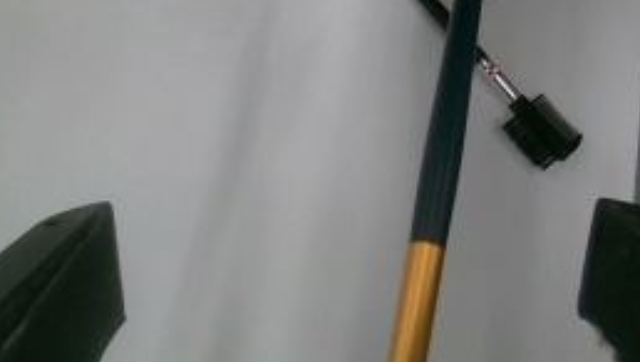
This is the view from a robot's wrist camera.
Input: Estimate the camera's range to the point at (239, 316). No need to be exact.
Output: 181 millimeters or so.
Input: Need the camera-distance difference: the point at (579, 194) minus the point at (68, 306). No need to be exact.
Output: 138 millimeters farther.
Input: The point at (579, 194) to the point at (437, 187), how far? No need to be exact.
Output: Roughly 124 millimeters.
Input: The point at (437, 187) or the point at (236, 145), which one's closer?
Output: Pretty sure it's the point at (437, 187).
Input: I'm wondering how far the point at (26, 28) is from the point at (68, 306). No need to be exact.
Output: 161 millimeters
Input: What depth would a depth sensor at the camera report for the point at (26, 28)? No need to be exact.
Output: I'd say 196 millimeters.
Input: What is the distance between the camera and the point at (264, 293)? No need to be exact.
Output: Estimated at 184 millimeters.
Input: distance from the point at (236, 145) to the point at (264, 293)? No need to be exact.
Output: Around 55 millimeters, point to point.
